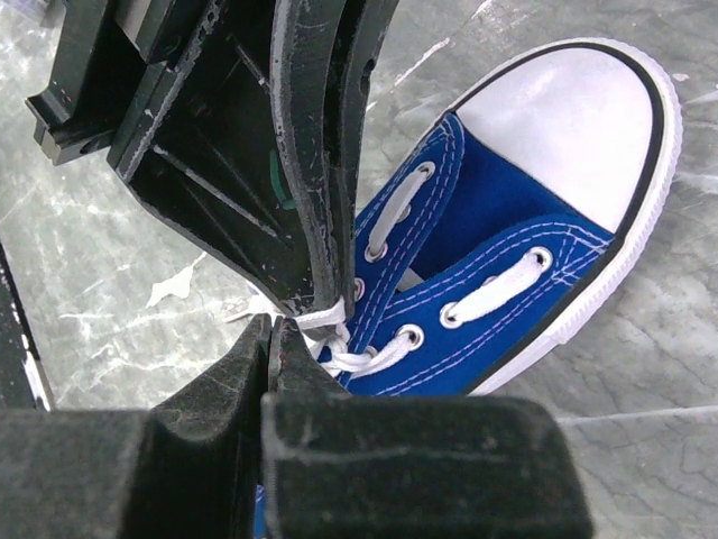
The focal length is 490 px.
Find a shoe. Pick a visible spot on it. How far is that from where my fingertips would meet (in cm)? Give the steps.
Where the fingertips would meet: at (276, 328), depth ≈ 14.9 cm
Shoe: at (508, 219), depth ≈ 16.3 cm
Ahead = object depth − fingertip depth = 16.3 − 14.9 = 1.4 cm
Right of the fingertips ≈ 7.8 cm
Down from the fingertips ≈ -3.5 cm
Distance = √(ahead² + right² + down²) = √(1.4² + 7.8² + (-3.5)²) = 8.7 cm
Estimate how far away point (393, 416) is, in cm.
3.4
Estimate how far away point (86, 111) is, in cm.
13.1
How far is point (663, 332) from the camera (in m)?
0.173
